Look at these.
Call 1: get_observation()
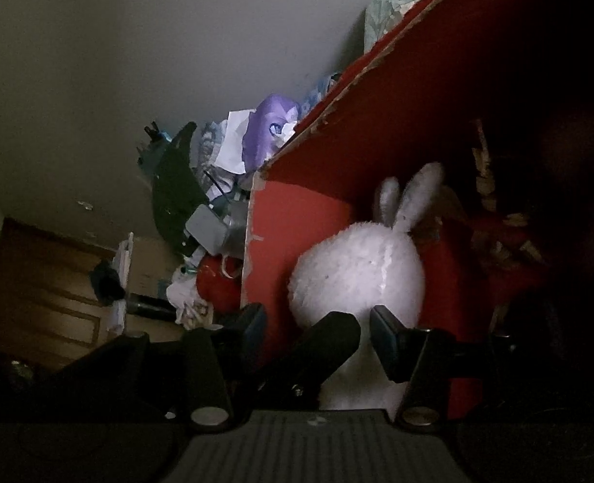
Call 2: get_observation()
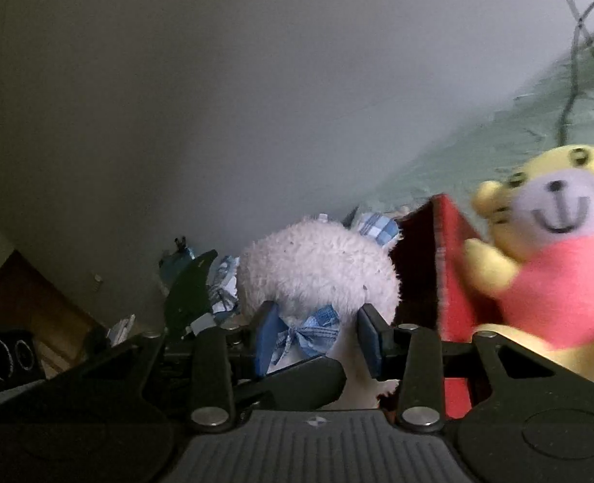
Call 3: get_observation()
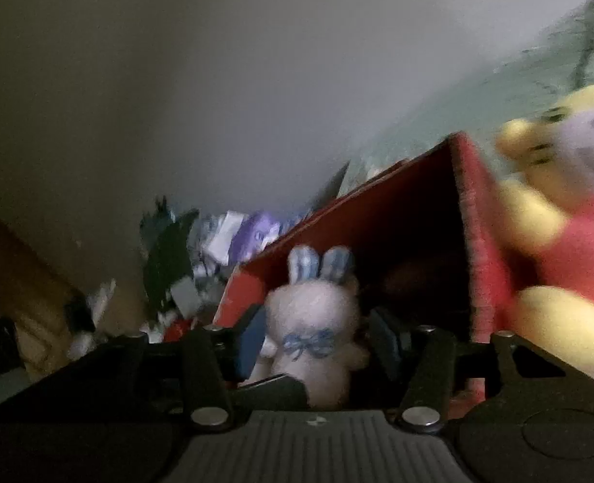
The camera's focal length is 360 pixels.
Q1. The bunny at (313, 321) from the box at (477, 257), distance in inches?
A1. 6 in

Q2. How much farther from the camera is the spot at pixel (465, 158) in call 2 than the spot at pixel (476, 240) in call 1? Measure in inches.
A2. 14 in

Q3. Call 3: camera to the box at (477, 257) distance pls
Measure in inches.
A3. 6 in

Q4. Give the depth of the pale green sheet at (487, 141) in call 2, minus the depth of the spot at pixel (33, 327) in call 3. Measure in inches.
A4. -54 in

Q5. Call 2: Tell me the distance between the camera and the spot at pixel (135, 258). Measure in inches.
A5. 53 in

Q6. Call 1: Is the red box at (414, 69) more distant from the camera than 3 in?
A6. Yep

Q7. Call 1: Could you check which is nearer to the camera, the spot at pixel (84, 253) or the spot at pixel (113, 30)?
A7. The spot at pixel (113, 30)

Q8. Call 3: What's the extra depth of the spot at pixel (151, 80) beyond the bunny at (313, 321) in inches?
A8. 17 in

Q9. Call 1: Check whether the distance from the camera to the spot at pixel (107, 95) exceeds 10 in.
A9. Yep

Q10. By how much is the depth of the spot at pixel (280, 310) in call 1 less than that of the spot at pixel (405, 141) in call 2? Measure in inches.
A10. 16 in

